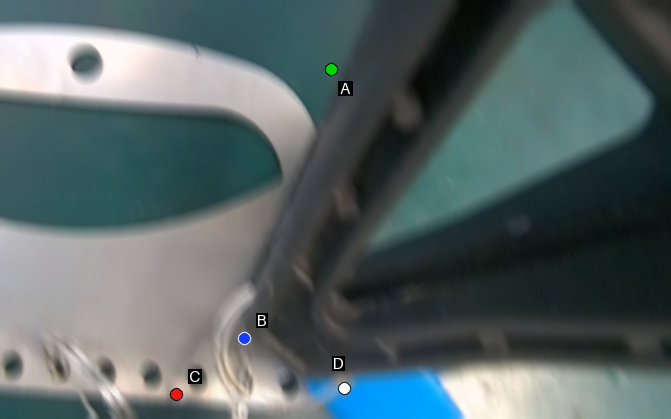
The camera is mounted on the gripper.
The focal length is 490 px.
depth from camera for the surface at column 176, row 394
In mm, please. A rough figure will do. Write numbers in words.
one hundred six millimetres
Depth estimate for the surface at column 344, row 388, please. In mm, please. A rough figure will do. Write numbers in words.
one hundred eight millimetres
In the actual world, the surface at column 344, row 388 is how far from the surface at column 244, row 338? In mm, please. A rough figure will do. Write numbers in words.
twenty-three millimetres
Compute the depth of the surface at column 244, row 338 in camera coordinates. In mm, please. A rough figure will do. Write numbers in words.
one hundred twelve millimetres
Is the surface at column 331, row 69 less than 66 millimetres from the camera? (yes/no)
no
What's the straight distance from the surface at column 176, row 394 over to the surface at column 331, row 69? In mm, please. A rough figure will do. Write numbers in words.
eighty-four millimetres
